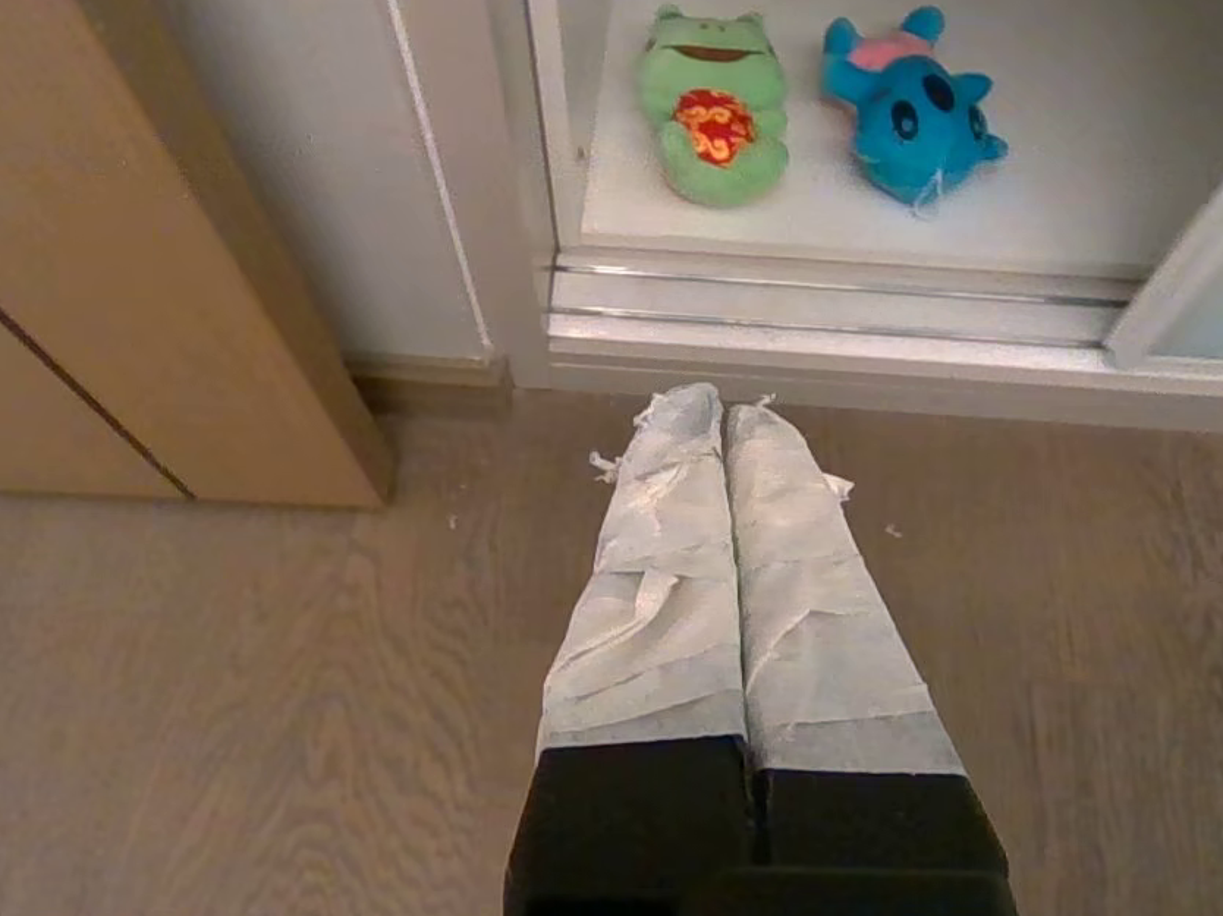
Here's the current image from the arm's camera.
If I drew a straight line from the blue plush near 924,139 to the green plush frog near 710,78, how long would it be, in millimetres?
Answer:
177 millimetres.
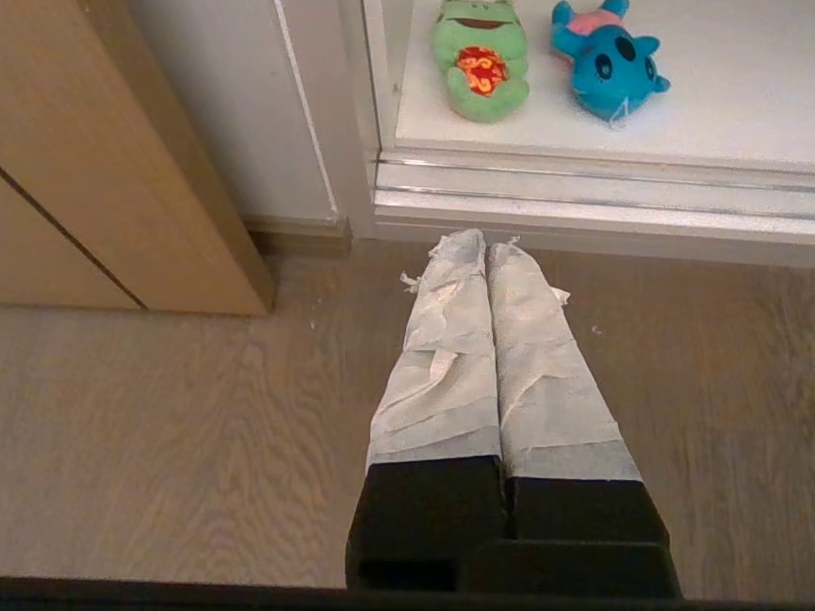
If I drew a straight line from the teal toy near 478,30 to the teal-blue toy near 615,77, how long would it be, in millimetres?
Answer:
182 millimetres.
